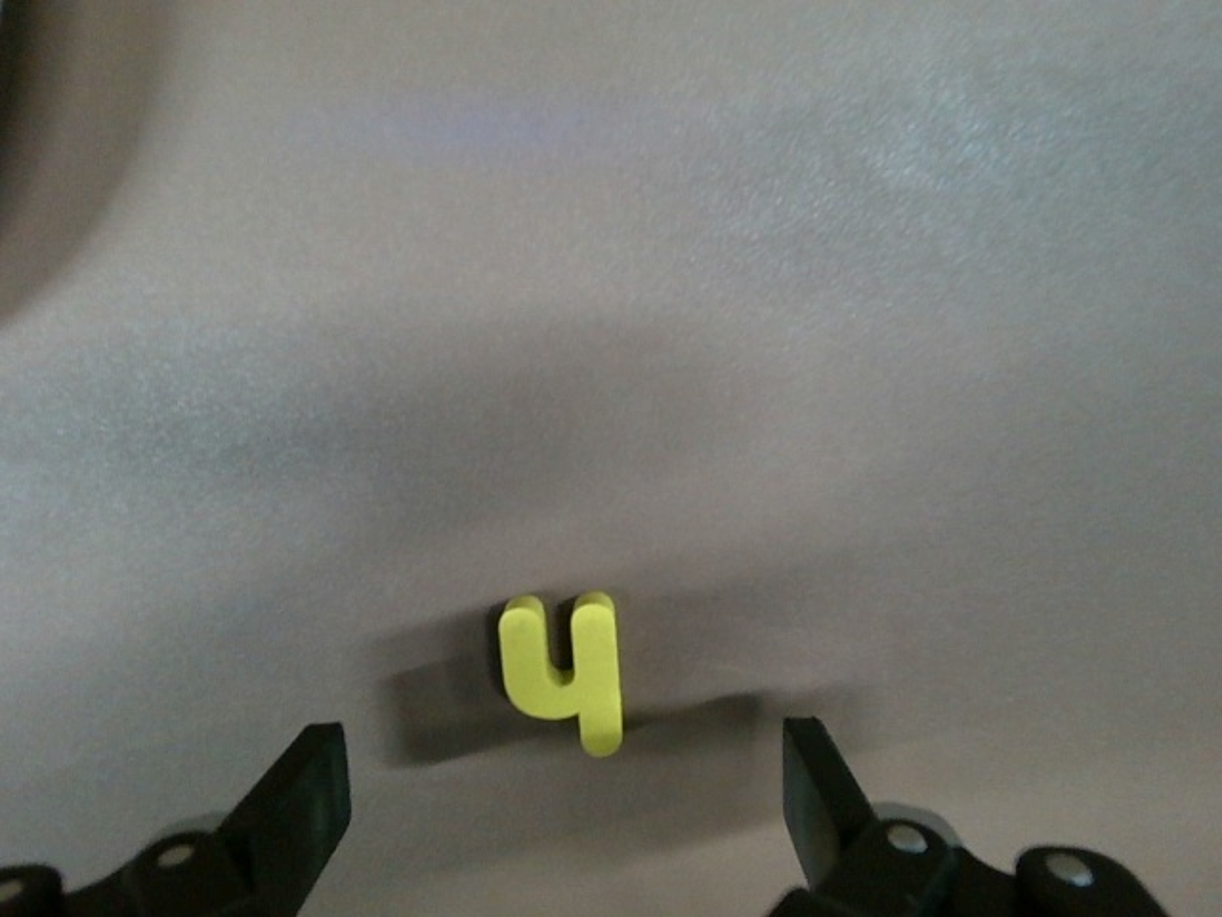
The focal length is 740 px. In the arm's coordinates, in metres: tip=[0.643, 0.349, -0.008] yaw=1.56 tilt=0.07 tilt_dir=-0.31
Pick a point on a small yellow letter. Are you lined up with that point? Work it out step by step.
Small yellow letter: at (583, 692)
Spot straight below the gripper: (566, 730)
Offset right in the picture ≈ 0.005 m
Offset up in the picture ≈ 0.016 m
Picture right, in the arm's axes = (cos(yaw), sin(yaw)) = (cos(1.56), sin(1.56)) = (0.011, 1.000)
Picture up, in the arm's axes = (-sin(yaw), cos(yaw)) = (-1.000, 0.011)
Move = offset right × picture right + offset up × picture up = 0.005 × (0.011, 1.000) + 0.016 × (-1.000, 0.011) = (-0.016, 0.005) m
Target = tip + move = (0.643, 0.349) + (-0.016, 0.005) = (0.627, 0.354) m
Distance to move = √((-0.016)² + 0.005²) = 0.017 m
Lined up (within 0.02 m)? 0.017 < 0.02, so yes
